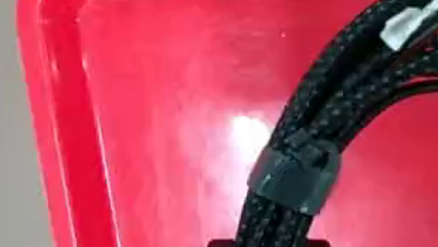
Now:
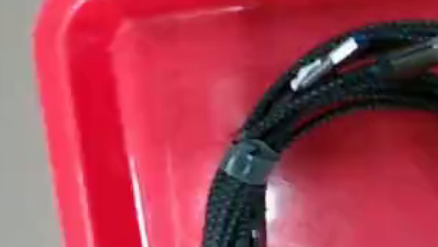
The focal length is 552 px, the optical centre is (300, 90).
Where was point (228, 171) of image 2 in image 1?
moved
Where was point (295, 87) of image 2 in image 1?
moved
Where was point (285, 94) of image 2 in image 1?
moved
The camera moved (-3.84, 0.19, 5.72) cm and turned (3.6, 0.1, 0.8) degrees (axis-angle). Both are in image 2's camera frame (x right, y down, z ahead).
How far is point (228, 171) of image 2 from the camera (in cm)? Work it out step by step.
Same point in image 1: it moved, so can't triangulate
Depth by eye ≈ 24.0 cm
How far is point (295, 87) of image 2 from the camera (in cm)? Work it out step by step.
Same point in image 1: it moved, so can't triangulate
Depth by eye ≈ 23.3 cm
